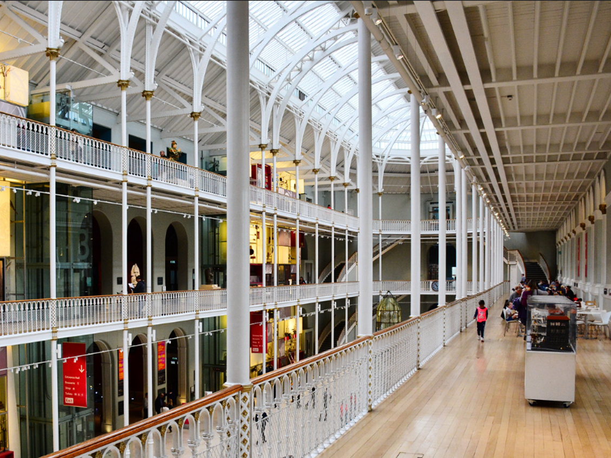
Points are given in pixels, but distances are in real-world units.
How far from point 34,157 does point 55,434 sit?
6770 millimetres

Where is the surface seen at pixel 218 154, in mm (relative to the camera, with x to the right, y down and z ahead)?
(-4162, -3547, 25843)

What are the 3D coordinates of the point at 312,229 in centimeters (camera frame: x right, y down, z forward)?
(41, 0, 3153)

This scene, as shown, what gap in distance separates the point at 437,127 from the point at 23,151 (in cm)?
996

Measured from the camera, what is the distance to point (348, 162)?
3315 cm

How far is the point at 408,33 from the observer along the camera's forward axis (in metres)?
8.67

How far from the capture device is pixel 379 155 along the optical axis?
37263 mm

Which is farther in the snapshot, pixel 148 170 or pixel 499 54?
pixel 148 170

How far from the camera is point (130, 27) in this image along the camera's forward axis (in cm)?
1458

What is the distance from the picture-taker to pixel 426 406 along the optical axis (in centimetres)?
813

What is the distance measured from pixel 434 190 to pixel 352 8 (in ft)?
83.7

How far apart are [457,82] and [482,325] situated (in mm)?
7798

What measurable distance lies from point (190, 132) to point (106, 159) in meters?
6.14

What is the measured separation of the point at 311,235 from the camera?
39.6 metres

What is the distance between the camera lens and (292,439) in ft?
18.4

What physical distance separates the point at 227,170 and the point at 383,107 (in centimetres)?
2804

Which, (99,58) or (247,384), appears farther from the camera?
(99,58)

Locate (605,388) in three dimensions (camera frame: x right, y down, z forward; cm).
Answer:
(516, 275, 929)

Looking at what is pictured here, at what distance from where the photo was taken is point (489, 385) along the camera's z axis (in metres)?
9.66

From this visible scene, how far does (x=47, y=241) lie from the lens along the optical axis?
1628 centimetres

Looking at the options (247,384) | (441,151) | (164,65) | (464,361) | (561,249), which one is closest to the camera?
(247,384)

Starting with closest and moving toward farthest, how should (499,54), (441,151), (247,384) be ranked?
(247,384), (499,54), (441,151)

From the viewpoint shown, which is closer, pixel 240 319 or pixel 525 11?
pixel 240 319
